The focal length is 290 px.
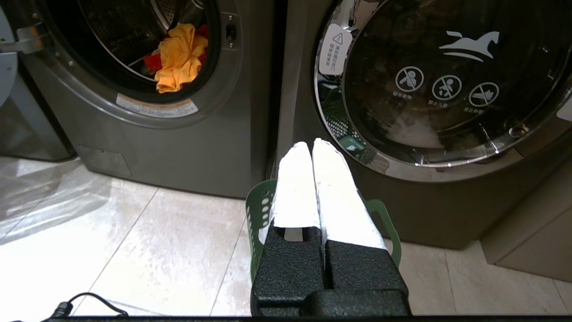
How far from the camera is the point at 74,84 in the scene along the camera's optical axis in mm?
796

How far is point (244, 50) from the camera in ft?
2.124

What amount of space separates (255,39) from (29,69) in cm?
63.3

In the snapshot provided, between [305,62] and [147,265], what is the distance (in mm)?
711

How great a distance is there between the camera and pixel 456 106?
1.968ft

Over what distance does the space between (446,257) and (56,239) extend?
3.971 ft

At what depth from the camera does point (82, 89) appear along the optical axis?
31.66 inches

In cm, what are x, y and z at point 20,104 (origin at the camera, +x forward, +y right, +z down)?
(90.2, -82.8, -17.1)

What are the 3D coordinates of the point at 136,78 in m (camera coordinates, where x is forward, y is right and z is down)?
(0.863, -0.445, -0.243)

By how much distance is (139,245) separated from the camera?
874 mm

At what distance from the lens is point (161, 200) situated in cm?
99.5

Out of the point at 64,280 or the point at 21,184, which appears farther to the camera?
the point at 21,184

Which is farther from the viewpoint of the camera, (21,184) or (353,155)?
(21,184)

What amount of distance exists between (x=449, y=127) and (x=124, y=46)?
102.0 centimetres

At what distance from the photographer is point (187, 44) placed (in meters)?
0.824

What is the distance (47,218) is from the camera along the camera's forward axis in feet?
2.993

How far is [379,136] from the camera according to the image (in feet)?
2.306

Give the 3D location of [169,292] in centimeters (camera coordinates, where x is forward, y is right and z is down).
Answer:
(78.3, -31.6, 36.3)

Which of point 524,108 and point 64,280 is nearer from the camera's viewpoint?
point 524,108

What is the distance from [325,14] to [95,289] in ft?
2.911

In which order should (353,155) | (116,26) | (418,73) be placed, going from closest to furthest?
(418,73)
(353,155)
(116,26)

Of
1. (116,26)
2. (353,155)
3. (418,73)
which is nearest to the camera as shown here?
(418,73)

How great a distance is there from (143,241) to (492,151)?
97.1 centimetres
